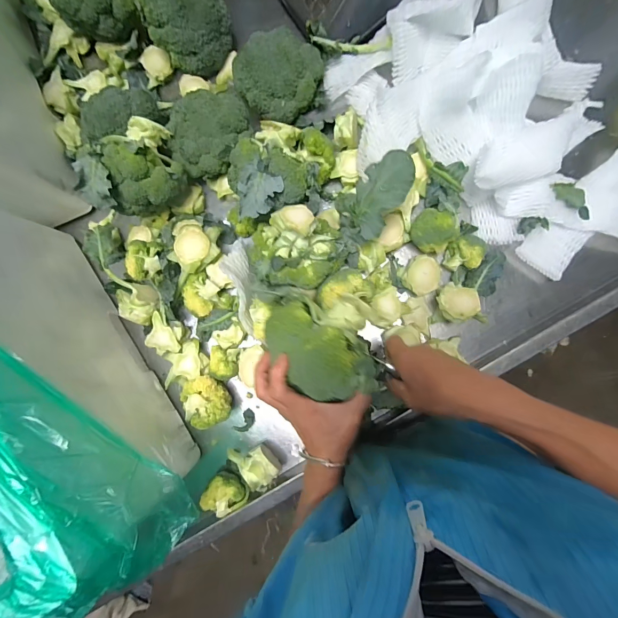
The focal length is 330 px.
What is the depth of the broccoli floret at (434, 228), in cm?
46.3
